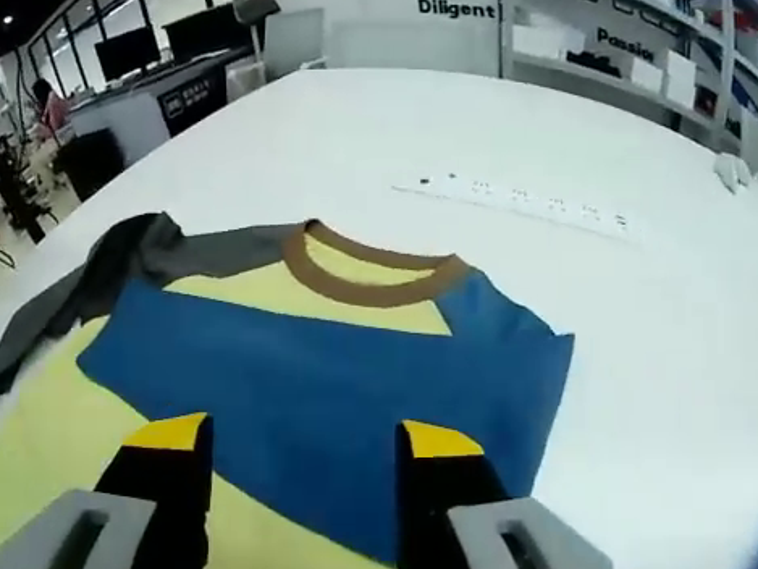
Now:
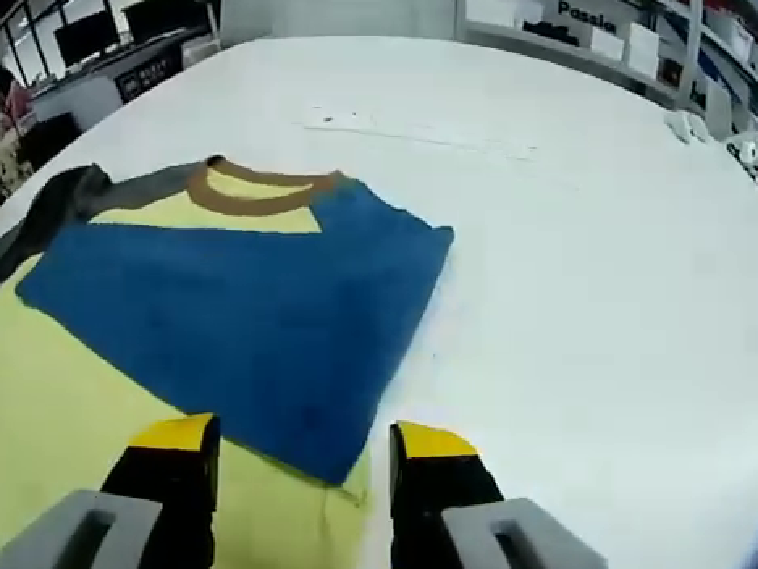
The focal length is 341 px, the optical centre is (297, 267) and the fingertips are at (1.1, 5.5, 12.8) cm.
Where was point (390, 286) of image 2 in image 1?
[521, 407]
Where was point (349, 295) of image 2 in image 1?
[482, 415]
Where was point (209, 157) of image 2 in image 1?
[303, 220]
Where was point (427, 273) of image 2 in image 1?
[554, 392]
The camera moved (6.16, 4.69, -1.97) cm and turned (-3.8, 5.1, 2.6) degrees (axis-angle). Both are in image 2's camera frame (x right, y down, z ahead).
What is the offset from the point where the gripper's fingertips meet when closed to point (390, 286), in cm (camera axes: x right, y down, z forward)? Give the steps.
Same point in image 1: (521, 407)
Lens distortion: too large to triangulate
Estimated depth ~ 18.1 cm
Right of the camera ~ 5.1 cm
Down from the camera ~ 1.1 cm
Offset = (right, down, depth) - fingertips = (5.1, 1.1, 18.1) - (1.1, 5.5, 12.8) = (4.0, -4.4, 5.3) cm
Between the fingers? no
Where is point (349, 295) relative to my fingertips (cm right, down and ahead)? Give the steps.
Same point in image 1: (482, 415)
Lens distortion: too large to triangulate
Estimated depth ~ 18.1 cm
Right of the camera = (x - centre x) * depth / focal length = (349 - 297) * 18.1 / 341 = 2.8 cm
Down from the camera = (y - centre y) * depth / focal length = (295 - 267) * 18.1 / 341 = 1.5 cm
Offset = (right, down, depth) - fingertips = (2.8, 1.5, 18.1) - (1.1, 5.5, 12.8) = (1.7, -4.0, 5.3) cm
Between the fingers? no
